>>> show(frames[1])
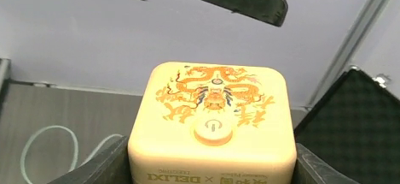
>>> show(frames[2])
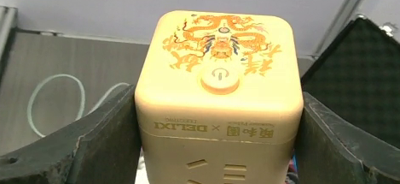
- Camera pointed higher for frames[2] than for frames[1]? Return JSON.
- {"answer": "no"}
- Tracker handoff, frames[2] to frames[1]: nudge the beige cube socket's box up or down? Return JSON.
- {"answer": "down"}
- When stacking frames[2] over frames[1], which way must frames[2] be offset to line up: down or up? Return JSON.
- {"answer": "down"}
